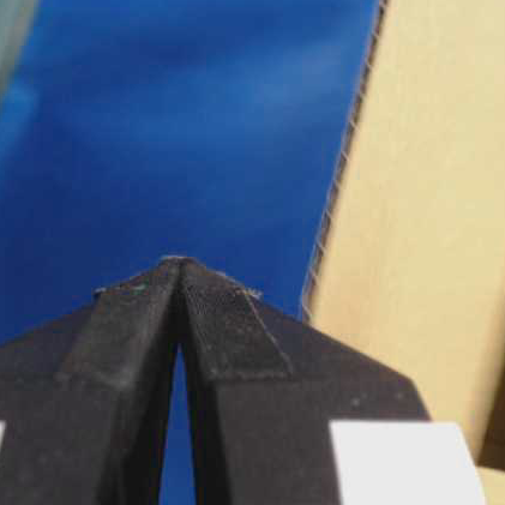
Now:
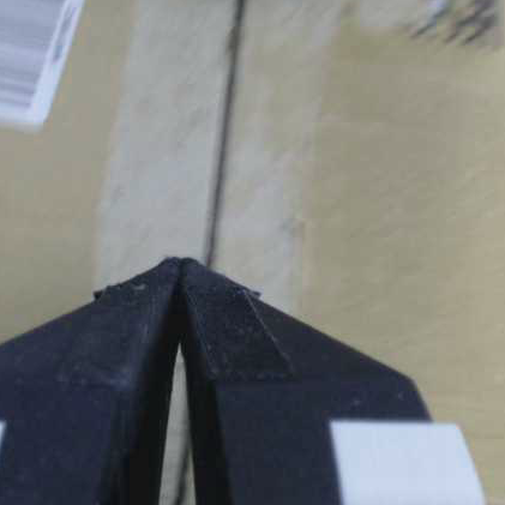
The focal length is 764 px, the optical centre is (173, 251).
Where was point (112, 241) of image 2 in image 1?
out of view
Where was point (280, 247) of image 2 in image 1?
out of view
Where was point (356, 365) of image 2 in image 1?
on the gripper
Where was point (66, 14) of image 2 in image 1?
out of view
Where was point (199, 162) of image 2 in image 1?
out of view
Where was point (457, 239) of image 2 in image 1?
out of view
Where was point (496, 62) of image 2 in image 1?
out of view
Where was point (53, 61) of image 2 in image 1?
out of view
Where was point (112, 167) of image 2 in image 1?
out of view
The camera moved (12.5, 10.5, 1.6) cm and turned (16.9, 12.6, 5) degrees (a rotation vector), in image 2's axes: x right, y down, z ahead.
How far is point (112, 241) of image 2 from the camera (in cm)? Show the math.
In image 1: out of view, so can't triangulate
Depth by eye: about 19.2 cm
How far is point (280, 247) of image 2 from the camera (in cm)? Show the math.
In image 1: out of view, so can't triangulate
Depth by eye: about 19.6 cm
